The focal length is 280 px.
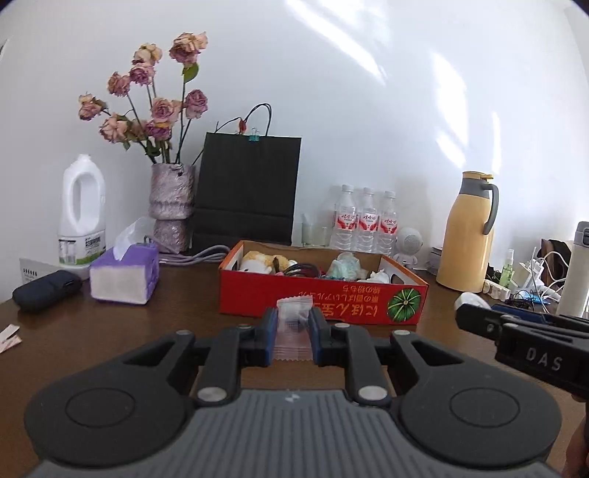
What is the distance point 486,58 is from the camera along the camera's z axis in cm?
66.9

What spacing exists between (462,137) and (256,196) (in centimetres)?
70.5

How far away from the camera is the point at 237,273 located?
0.38m

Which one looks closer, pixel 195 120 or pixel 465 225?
pixel 465 225

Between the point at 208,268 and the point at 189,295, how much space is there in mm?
164

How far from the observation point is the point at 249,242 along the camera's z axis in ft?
1.98

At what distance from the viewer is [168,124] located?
0.55 m

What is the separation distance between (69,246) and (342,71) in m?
0.83

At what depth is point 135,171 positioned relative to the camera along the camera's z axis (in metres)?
0.74

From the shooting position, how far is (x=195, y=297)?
440 mm

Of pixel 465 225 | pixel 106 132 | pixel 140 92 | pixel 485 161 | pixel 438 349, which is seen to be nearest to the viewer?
pixel 438 349

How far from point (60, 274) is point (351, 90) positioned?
33.59 inches

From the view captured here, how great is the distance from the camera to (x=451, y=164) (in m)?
0.76

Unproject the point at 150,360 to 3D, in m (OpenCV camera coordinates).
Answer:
(-0.047, 0.037, 0.076)

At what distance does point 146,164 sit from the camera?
739 mm

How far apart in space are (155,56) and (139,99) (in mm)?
234

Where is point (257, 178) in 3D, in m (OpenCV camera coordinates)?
(-0.087, -0.167, 0.659)

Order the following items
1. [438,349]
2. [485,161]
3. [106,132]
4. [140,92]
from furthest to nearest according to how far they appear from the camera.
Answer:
1. [485,161]
2. [140,92]
3. [106,132]
4. [438,349]

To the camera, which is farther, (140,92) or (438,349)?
(140,92)

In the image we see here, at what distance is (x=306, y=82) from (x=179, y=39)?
1.338 ft

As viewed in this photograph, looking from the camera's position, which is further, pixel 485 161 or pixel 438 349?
pixel 485 161

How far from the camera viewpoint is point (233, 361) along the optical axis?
7.4 cm

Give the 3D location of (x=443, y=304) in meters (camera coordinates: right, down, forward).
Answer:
(0.321, 0.125, 0.519)
